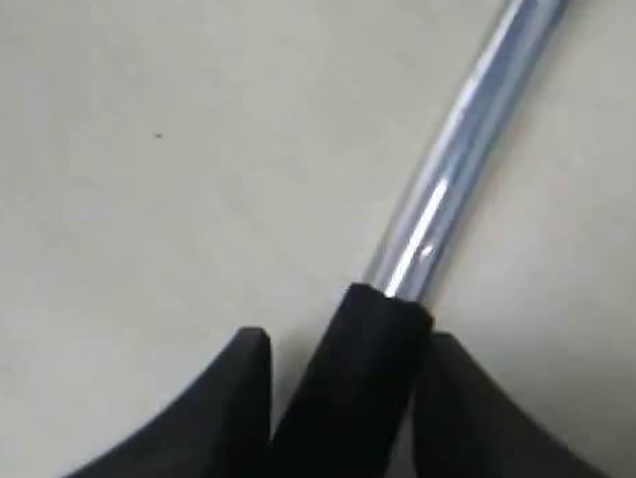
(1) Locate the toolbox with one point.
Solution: Toolbox not found
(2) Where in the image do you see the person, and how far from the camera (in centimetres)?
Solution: Not in the image
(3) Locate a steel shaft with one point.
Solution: 465,147
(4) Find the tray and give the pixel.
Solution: Not in the image
